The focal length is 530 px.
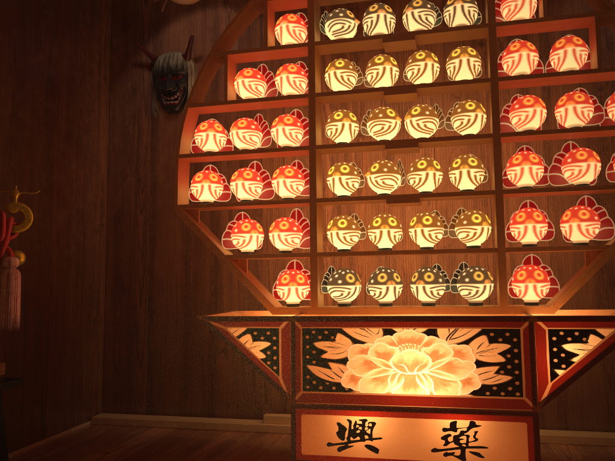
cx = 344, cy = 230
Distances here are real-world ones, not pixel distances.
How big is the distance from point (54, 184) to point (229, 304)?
106 cm

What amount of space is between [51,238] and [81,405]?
2.95 ft

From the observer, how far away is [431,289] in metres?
2.03

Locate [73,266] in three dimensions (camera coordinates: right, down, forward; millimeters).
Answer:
(-1413, 189, 2767)

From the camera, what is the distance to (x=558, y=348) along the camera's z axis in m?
1.81

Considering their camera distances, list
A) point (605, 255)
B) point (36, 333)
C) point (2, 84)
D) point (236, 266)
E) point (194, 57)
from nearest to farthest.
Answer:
point (605, 255) → point (236, 266) → point (2, 84) → point (36, 333) → point (194, 57)

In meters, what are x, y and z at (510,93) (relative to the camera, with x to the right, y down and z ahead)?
(0.83, -0.69, 2.65)

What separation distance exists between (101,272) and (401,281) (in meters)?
1.82

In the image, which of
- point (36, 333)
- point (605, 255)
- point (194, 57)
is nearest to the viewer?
point (605, 255)

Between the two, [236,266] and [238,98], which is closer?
[236,266]

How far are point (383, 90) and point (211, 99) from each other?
49.0 inches

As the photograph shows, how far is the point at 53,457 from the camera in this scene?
2.32 metres

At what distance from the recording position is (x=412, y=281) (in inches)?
81.5

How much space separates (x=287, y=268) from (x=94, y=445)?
4.13 ft

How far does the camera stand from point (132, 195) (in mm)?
3029

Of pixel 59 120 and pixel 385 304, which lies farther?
pixel 59 120

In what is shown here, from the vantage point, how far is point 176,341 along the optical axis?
290 cm

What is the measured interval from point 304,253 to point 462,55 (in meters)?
1.00

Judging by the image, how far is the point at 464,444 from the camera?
1.85 meters

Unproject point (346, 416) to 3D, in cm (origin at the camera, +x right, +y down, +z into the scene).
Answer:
(1, 68, 194)

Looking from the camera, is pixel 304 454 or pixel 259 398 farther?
pixel 259 398

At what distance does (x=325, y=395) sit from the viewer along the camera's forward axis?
6.42 ft

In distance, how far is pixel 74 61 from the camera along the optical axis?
283 centimetres
